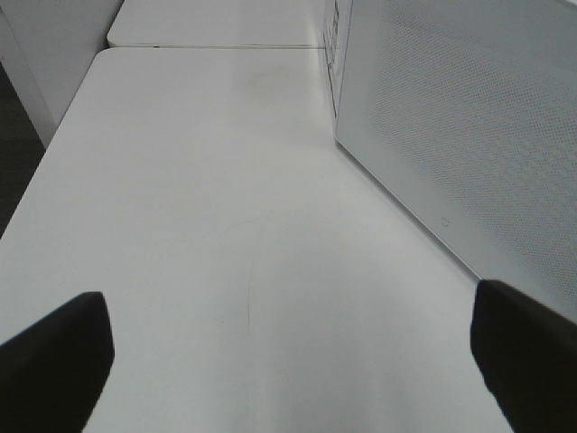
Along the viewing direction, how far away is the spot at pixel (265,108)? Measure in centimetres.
I'd estimate 59.4 centimetres.
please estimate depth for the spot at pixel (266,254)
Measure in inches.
The depth is 17.5 inches.
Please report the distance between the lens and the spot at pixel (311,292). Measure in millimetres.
Maybe 417 millimetres.
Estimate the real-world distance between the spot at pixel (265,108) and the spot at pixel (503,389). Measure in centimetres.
Roughly 52.6 centimetres in a straight line.
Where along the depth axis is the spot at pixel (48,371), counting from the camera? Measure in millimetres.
It's about 93 millimetres away.
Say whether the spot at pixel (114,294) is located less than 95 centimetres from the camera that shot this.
yes
